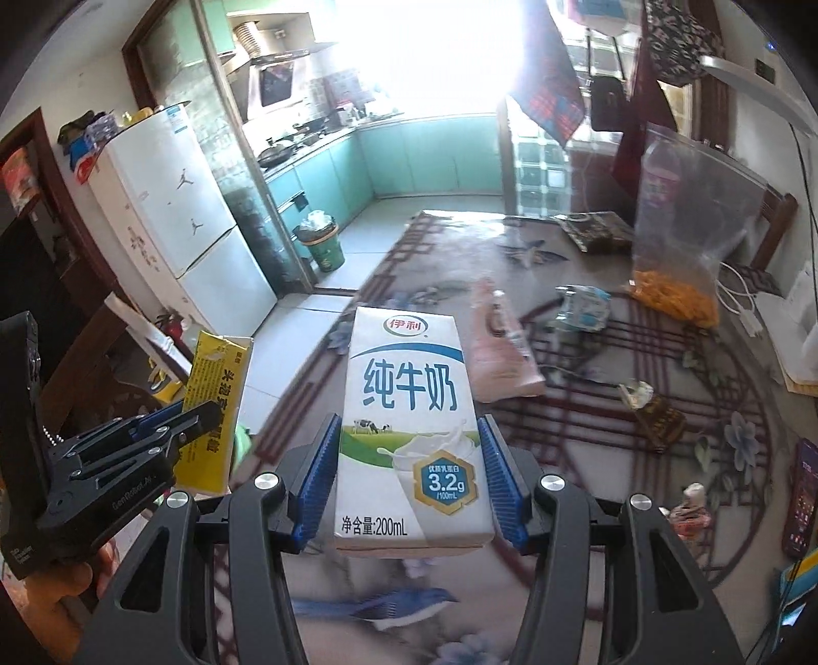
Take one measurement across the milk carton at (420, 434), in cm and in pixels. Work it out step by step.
True span ~ 4.9 cm
Edges: (343, 430), (478, 438)
Span in pixels = sqrt((478 - 343)**2 + (438 - 430)**2) = 135 px
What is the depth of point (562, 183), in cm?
92.0
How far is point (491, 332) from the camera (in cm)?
34.5
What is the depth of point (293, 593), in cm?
22.3
